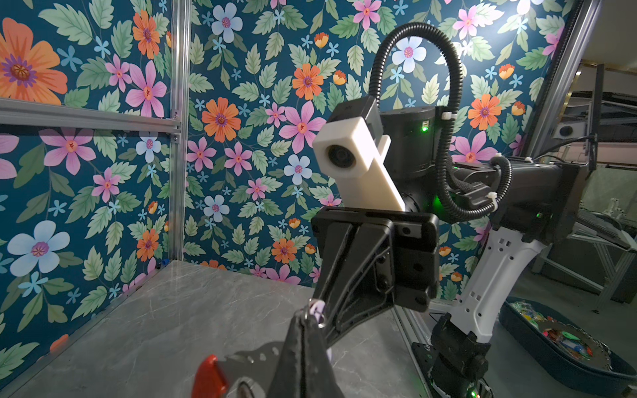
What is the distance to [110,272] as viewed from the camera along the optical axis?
0.529 metres

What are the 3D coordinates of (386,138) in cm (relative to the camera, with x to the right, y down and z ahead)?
(6.4, -4.6, 17.4)

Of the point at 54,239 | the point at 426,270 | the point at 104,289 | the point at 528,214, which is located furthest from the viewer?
the point at 104,289

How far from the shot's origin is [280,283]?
699 mm

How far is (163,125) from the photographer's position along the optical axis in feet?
1.939

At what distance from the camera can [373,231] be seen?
16.2 cm

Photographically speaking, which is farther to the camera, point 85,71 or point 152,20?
point 152,20

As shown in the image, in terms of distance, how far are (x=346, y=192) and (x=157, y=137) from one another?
2.065 feet

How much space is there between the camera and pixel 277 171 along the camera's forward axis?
0.700 m

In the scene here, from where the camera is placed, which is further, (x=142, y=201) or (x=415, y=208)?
(x=142, y=201)

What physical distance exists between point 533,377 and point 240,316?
715 millimetres

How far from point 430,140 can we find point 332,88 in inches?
19.11

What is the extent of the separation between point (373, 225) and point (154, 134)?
0.653 metres

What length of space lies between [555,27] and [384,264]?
0.838m

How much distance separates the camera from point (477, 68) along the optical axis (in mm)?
596

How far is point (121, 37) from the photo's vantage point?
18.04 inches

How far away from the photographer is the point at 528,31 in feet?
1.871

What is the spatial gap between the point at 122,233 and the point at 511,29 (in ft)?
3.582

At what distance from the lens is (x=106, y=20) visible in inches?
16.62

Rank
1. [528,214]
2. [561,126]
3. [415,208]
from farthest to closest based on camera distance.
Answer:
[561,126]
[528,214]
[415,208]

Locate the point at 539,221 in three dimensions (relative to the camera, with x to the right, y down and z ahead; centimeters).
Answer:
(37.9, 3.1, 35.9)

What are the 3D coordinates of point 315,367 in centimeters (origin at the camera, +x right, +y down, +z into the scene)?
(0.3, 4.7, 6.8)

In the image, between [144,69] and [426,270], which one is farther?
[144,69]
